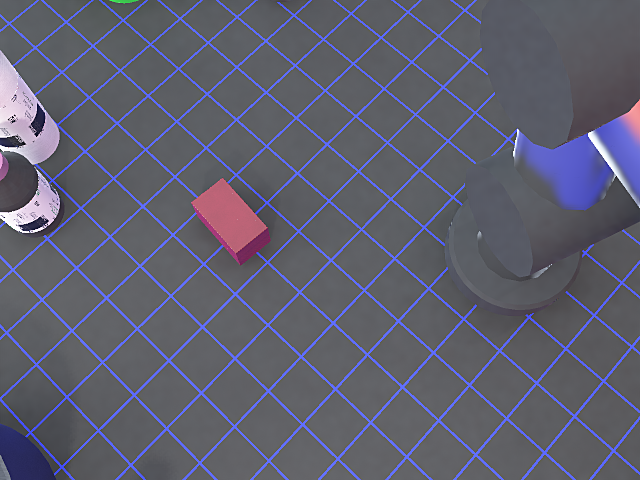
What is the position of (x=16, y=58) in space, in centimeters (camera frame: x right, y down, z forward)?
(-33.6, -20.1, 83.9)

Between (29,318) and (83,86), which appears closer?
(29,318)

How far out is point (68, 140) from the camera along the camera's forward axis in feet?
2.65

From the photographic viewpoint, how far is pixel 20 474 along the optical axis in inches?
24.27

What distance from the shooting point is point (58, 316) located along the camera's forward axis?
0.75 metres

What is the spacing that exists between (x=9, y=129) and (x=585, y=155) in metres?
0.53

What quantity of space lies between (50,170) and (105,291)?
0.15 meters

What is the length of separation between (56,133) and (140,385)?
282 mm

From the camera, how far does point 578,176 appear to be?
52.2 centimetres

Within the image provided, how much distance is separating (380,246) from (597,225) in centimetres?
24.6

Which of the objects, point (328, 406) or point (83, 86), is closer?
point (328, 406)

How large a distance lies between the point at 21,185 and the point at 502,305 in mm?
458

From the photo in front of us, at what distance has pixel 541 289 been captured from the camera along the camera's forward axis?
28.23 inches

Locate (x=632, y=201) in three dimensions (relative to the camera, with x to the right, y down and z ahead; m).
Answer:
(0.236, -0.029, 0.572)

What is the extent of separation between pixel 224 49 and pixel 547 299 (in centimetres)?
43.6

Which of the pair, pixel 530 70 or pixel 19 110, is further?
pixel 19 110

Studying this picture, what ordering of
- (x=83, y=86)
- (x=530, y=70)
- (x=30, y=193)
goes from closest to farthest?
1. (x=530, y=70)
2. (x=30, y=193)
3. (x=83, y=86)

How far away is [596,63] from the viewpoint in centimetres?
41.1

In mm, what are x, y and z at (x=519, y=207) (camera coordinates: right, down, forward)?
(145, -24, 553)

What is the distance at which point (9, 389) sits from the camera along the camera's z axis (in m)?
0.73

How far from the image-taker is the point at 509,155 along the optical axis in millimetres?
582

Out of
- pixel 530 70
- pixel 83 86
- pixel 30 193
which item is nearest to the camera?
pixel 530 70

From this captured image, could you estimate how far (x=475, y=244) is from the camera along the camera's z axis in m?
0.73
